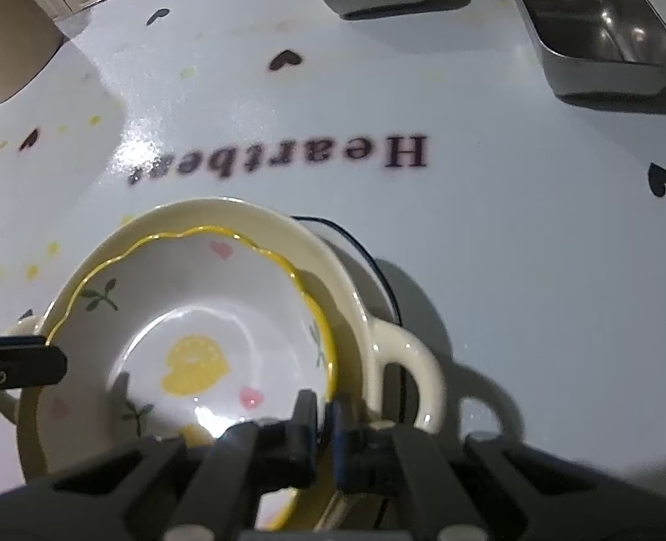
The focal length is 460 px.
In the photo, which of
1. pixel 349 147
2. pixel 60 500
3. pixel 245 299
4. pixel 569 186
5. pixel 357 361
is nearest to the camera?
pixel 60 500

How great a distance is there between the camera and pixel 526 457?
7.7 centimetres

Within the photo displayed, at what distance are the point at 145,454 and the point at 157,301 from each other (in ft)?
0.458

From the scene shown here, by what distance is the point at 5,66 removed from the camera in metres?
0.441

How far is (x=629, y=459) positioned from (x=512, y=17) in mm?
323

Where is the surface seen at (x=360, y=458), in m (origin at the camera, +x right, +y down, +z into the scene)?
(0.006, 0.040, 0.094)

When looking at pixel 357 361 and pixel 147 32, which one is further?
pixel 147 32

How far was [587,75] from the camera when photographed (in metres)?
0.236

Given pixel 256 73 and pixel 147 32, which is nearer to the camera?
pixel 256 73

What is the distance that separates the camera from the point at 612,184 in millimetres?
235

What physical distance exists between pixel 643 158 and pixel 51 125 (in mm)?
518

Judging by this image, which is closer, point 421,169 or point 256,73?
point 421,169

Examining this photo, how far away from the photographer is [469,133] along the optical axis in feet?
0.894

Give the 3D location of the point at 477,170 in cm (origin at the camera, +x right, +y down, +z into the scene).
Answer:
(8.4, -5.9, 26.0)

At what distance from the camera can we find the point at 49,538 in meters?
0.047

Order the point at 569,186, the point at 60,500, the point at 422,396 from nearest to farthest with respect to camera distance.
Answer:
the point at 60,500 < the point at 422,396 < the point at 569,186

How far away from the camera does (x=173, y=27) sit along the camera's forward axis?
1.384 feet

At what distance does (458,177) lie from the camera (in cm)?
26.1

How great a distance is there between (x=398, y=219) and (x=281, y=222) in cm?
9.4

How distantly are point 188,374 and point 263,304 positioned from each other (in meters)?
0.048

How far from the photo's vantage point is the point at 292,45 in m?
0.352

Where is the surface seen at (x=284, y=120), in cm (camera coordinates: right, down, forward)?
(-3.4, -10.5, 31.3)

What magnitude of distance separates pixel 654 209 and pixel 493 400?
0.150m
